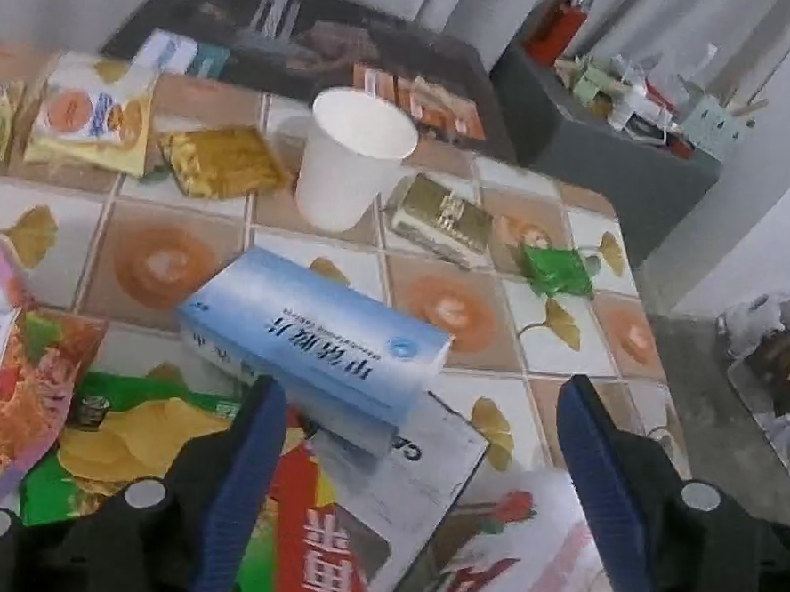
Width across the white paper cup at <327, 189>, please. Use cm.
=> About 6.4 centimetres, judging by the image.
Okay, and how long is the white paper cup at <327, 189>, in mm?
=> around 98 millimetres
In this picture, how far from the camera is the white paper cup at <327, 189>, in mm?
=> Somewhere near 361 millimetres.
